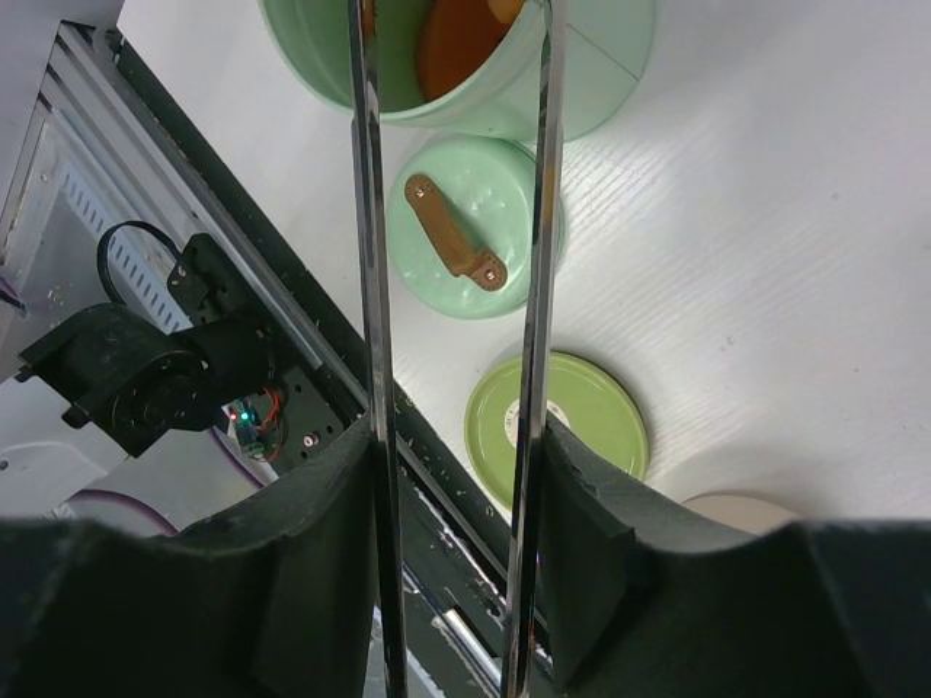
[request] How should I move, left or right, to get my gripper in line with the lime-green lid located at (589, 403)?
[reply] Right!
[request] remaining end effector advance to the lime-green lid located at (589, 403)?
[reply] About 4.0 inches along the axis.
